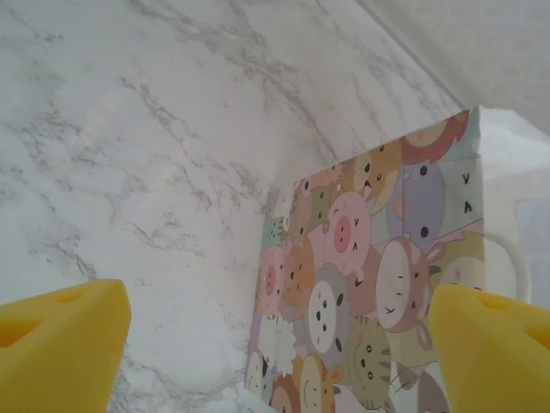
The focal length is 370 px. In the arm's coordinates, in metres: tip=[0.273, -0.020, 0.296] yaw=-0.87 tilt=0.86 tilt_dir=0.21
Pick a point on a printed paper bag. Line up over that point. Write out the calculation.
Printed paper bag: at (371, 273)
Spot straight below the gripper: (134, 276)
Gap right in the image ~ 0.121 m
Gap up in the image ~ 0.008 m
Image right, in the arm's axes = (cos(yaw), sin(yaw)) = (cos(-0.87), sin(-0.87)) = (0.645, -0.764)
Image up, in the arm's axes = (-sin(yaw), cos(yaw)) = (0.764, 0.645)
Move = gap right * image right + gap up * image up = 0.121 * (0.645, -0.764) + 0.008 * (0.764, 0.645) = (0.084, -0.087) m
Goal = tip + move = (0.273, -0.020) + (0.084, -0.087) = (0.357, -0.107) m
Length of the move = sqrt(0.084**2 + (-0.087)**2) = 0.121 m
Lined up before the move (within 0.02 m)? 0.121 >= 0.02, so no
